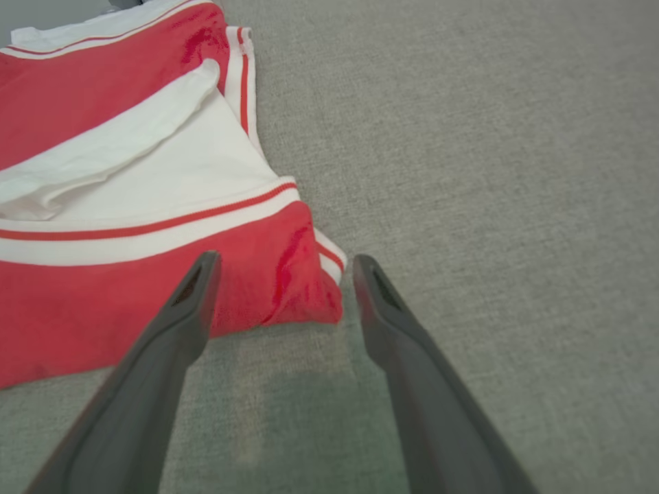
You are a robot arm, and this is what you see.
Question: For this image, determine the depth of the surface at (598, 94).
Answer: About 17.1 centimeters.

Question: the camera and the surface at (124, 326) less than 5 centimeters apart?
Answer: No.

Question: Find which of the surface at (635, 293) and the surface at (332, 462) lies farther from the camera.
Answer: The surface at (635, 293).

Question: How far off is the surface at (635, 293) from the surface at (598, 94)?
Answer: About 10.1 centimeters.

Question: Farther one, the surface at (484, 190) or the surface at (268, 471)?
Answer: The surface at (484, 190).

